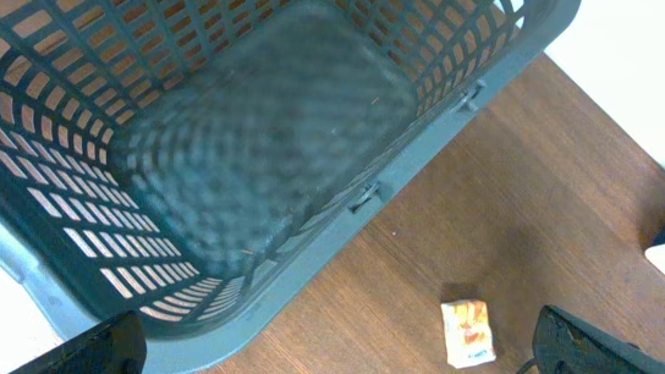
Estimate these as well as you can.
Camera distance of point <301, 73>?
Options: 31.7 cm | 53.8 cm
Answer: 53.8 cm
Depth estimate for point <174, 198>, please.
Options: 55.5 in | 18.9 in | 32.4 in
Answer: 18.9 in
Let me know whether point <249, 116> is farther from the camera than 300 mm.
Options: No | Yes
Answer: Yes
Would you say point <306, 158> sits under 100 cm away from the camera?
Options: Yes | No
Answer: Yes
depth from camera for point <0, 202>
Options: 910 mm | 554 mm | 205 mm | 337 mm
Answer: 205 mm
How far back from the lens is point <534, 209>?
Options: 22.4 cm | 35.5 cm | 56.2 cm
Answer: 56.2 cm
